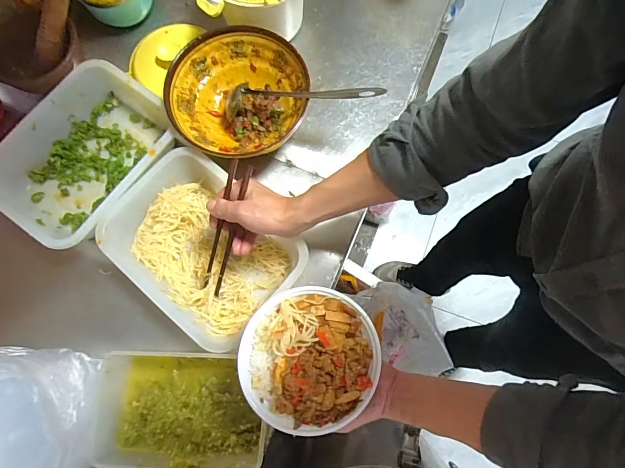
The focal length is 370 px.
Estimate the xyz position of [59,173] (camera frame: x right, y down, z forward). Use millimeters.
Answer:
(-435, -102, 656)

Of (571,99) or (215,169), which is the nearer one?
(571,99)

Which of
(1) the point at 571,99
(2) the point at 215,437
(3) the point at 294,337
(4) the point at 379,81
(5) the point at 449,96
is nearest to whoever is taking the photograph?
(1) the point at 571,99

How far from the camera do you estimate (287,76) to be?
0.637 metres

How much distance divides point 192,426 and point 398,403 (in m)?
0.307

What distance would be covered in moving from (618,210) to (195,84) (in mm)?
613

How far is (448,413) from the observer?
1.334ft

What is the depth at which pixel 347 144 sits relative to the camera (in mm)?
660

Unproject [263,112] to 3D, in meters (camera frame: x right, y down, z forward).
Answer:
(-0.083, -0.205, 0.640)

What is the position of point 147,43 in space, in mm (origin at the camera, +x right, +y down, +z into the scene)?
(-301, -347, 702)

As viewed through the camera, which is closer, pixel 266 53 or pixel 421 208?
pixel 421 208

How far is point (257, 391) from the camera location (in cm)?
43.5

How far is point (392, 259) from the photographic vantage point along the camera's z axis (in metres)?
1.377

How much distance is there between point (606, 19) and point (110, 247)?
1.982 feet

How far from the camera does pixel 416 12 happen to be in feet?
2.392

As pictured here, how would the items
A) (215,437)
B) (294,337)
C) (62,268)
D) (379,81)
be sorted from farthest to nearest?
(379,81) > (62,268) > (215,437) > (294,337)

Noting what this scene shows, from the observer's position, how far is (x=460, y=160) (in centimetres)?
38.2

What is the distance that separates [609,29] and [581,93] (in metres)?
0.052

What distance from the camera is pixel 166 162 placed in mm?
586

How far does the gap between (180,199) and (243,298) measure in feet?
0.622

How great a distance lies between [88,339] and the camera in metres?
0.589

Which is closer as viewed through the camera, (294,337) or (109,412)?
(294,337)

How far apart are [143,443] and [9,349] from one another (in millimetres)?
218
